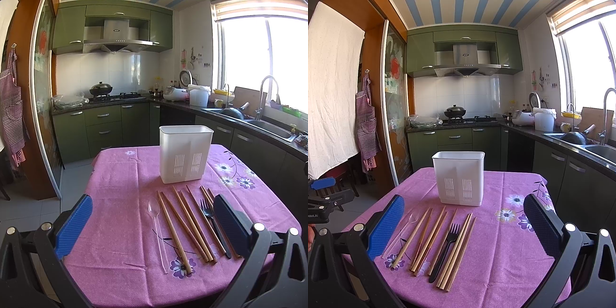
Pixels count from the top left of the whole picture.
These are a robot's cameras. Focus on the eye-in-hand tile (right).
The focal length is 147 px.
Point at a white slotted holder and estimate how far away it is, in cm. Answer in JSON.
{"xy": [459, 177], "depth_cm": 40.1}
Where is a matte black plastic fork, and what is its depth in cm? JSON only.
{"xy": [445, 249], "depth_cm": 27.6}
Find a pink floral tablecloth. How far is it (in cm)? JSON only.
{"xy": [510, 261], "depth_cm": 23.1}
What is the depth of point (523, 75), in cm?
183.6
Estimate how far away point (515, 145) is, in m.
1.480
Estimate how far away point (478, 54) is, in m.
2.027
